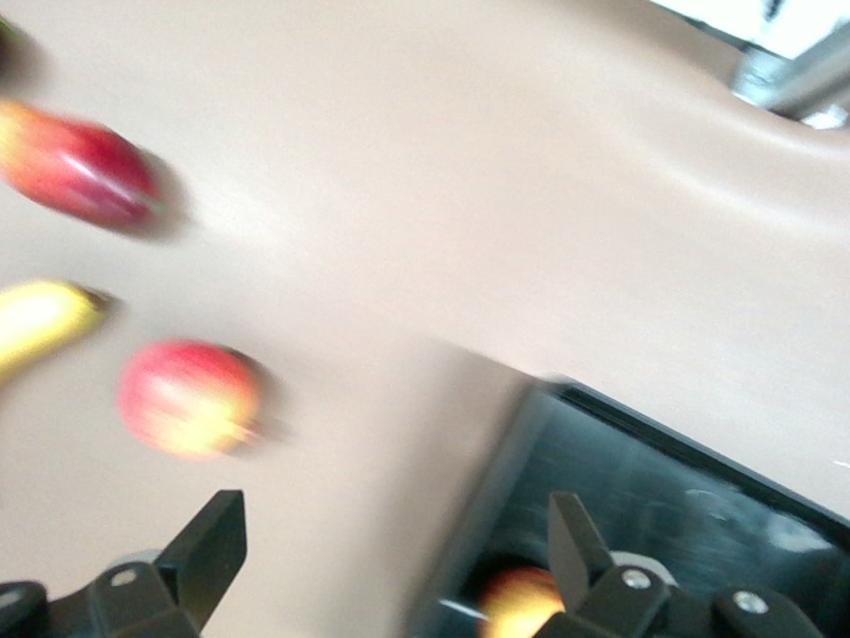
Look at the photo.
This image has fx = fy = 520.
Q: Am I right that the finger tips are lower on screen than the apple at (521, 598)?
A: No
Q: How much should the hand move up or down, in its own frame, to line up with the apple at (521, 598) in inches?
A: 5.5 inches down
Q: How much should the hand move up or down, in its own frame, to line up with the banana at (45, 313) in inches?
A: 2.1 inches up
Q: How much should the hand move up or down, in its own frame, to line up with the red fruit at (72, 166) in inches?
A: 5.9 inches up
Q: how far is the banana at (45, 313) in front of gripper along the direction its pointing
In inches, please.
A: About 7.8 inches
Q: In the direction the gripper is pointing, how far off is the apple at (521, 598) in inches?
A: About 6.7 inches
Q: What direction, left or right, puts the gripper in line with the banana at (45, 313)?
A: Left
